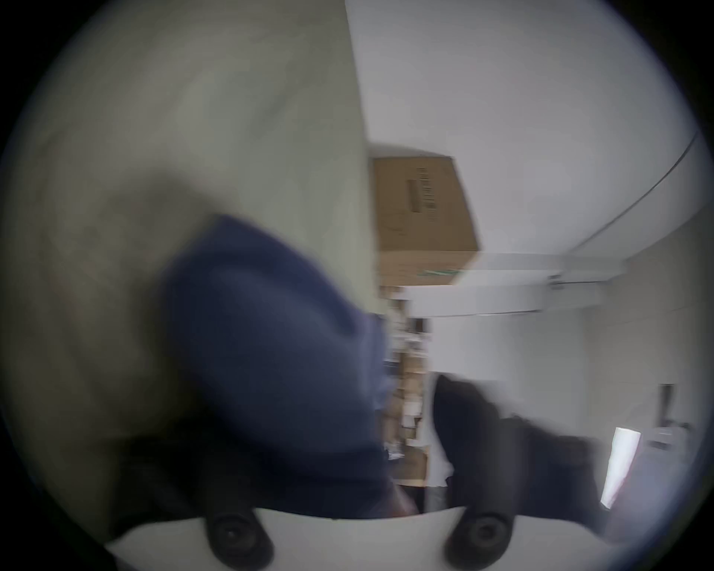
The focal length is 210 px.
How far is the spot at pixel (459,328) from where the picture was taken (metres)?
Approx. 2.949 metres

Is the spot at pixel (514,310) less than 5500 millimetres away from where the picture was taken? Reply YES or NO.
YES

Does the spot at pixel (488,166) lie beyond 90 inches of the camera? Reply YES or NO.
NO

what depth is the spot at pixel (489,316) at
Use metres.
Approx. 2.918 metres

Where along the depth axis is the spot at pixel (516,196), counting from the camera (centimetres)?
Approx. 121.1 centimetres

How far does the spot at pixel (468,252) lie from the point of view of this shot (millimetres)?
Approx. 869 millimetres

